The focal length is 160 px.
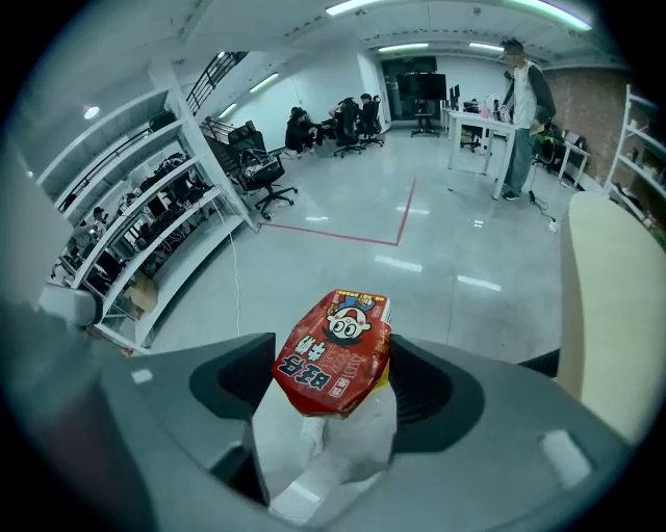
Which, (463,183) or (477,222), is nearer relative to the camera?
(477,222)

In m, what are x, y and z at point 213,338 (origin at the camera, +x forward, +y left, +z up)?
(0.910, 0.879, -0.566)

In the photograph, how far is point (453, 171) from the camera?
1.644 meters

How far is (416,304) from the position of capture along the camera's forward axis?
0.768m

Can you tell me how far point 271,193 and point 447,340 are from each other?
2336mm

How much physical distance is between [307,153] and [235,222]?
101.53 inches

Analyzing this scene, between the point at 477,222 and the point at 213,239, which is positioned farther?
the point at 213,239

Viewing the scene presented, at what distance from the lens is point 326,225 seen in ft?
4.702

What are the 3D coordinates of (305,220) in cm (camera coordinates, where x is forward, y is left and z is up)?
(158.3, 30.1, 41.6)

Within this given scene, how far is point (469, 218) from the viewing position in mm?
1055

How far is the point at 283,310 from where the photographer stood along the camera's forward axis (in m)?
0.953

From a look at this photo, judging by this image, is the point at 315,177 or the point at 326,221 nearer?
the point at 326,221

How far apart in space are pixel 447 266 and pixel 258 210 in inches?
92.15

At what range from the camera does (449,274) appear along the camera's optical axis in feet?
2.686

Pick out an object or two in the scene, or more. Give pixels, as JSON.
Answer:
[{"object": "red snack packet", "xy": [336, 353]}]

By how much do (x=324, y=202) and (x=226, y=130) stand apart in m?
5.906

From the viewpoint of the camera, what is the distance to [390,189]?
1617 mm

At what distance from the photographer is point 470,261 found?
0.827 meters
